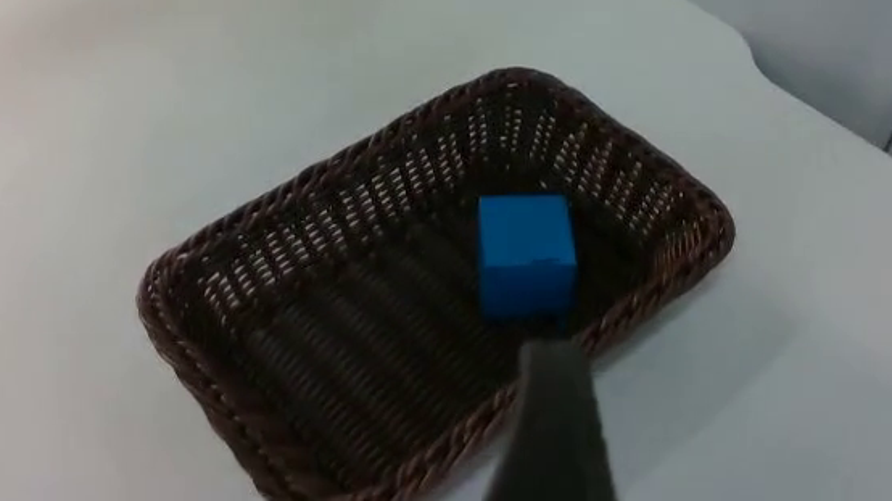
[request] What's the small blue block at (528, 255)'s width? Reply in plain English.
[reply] The true width of the small blue block at (528, 255) is 52 mm.
